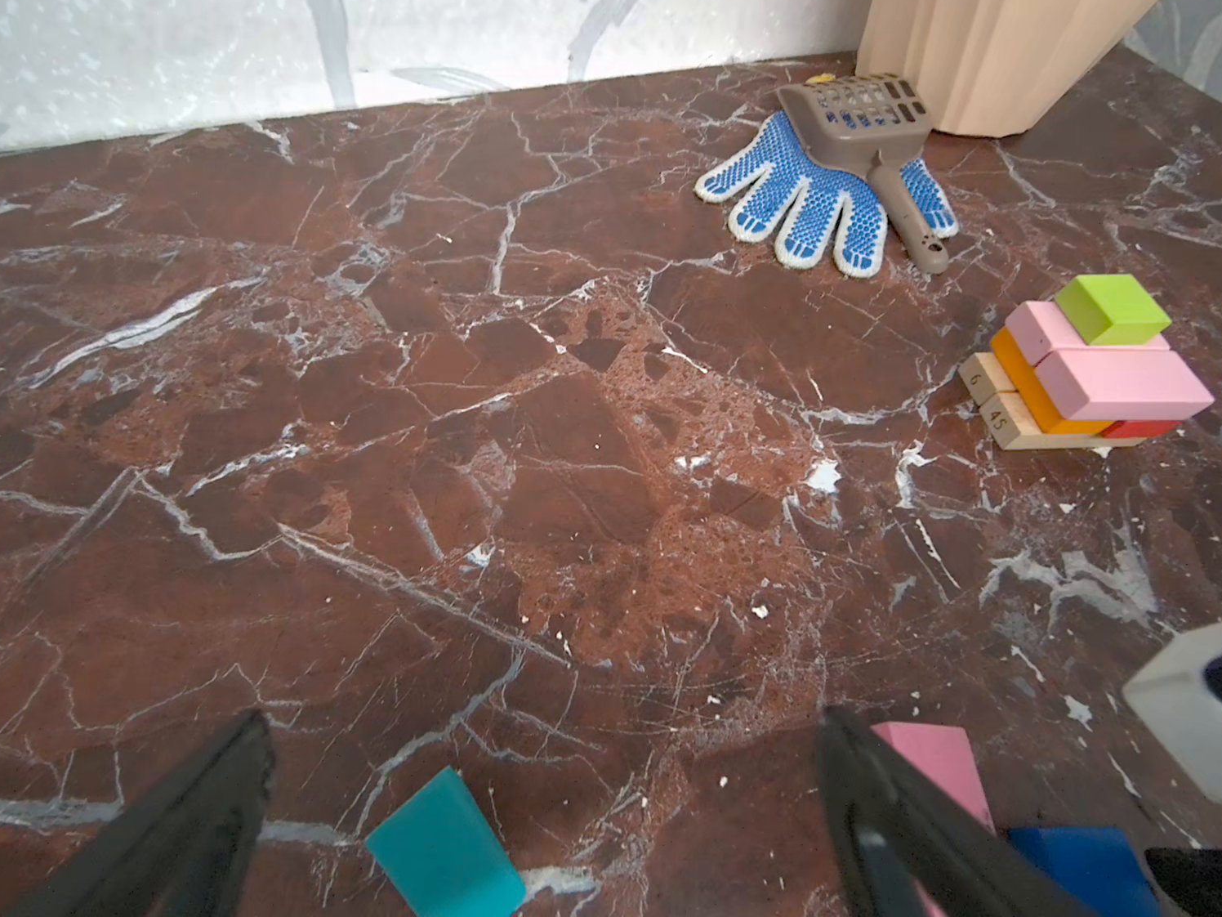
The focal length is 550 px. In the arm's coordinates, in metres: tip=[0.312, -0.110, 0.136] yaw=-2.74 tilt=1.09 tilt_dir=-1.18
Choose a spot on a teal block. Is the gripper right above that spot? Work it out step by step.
Teal block: pixel (444, 848)
Spot straight below the gripper: (523, 797)
Gap right in the picture ≈ -0.024 m
Gap up in the picture ≈ -0.015 m
Picture right, in the arm's axes = (cos(yaw), sin(yaw)) = (cos(-2.74), sin(-2.74)) = (-0.920, -0.391)
Picture up, in the arm's axes = (-sin(yaw), cos(yaw)) = (0.391, -0.920)
Move = gap right * picture right + gap up * picture up = -0.024 * (-0.920, -0.391) + (-0.015) * (0.391, -0.920) = (0.016, 0.023) m
Target = tip + move = (0.312, -0.110) + (0.016, 0.023) = (0.328, -0.087) m
Distance to move = sqrt(0.016^2 + 0.023^2) = 0.028 m
Lined up (within 0.02 m)? 0.028 >= 0.02, so no
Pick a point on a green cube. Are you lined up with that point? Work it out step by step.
Green cube: pixel (1112, 309)
Spot straight below the gripper: (523, 797)
Gap right in the picture ≈ 0.275 m
Gap up in the picture ≈ 0.177 m
Picture right, in the arm's axes = (cos(yaw), sin(yaw)) = (cos(-2.74), sin(-2.74)) = (-0.920, -0.391)
Picture up, in the arm's axes = (-sin(yaw), cos(yaw)) = (0.391, -0.920)
Move = gap right * picture right + gap up * picture up = 0.275 * (-0.920, -0.391) + 0.177 * (0.391, -0.920) = (-0.184, -0.270) m
Target = tip + move = (0.312, -0.110) + (-0.184, -0.270) = (0.128, -0.380) m
Distance to move = sqrt((-0.184)^2 + (-0.270)^2) = 0.327 m
Lined up (within 0.02 m)? 0.327 >= 0.02, so no
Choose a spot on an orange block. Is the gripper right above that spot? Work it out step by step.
Orange block: pixel (1030, 391)
Spot straight below the gripper: (523, 797)
Gap right in the picture ≈ 0.256 m
Gap up in the picture ≈ 0.161 m
Picture right, in the arm's axes = (cos(yaw), sin(yaw)) = (cos(-2.74), sin(-2.74)) = (-0.920, -0.391)
Picture up, in the arm's axes = (-sin(yaw), cos(yaw)) = (0.391, -0.920)
Move = gap right * picture right + gap up * picture up = 0.256 * (-0.920, -0.391) + 0.161 * (0.391, -0.920) = (-0.173, -0.248) m
Target = tip + move = (0.312, -0.110) + (-0.173, -0.248) = (0.139, -0.358) m
Distance to move = sqrt((-0.173)^2 + (-0.248)^2) = 0.302 m
Lined up (within 0.02 m)? 0.302 >= 0.02, so no
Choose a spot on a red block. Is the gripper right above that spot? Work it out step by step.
Red block: pixel (1136, 429)
Spot straight below the gripper: (523, 797)
Gap right in the picture ≈ 0.299 m
Gap up in the picture ≈ 0.139 m
Picture right, in the arm's axes = (cos(yaw), sin(yaw)) = (cos(-2.74), sin(-2.74)) = (-0.920, -0.391)
Picture up, in the arm's axes = (-sin(yaw), cos(yaw)) = (0.391, -0.920)
Move = gap right * picture right + gap up * picture up = 0.299 * (-0.920, -0.391) + 0.139 * (0.391, -0.920) = (-0.221, -0.245) m
Target = tip + move = (0.312, -0.110) + (-0.221, -0.245) = (0.091, -0.355) m
Distance to move = sqrt((-0.221)^2 + (-0.245)^2) = 0.330 m
Lined up (within 0.02 m)? 0.330 >= 0.02, so no
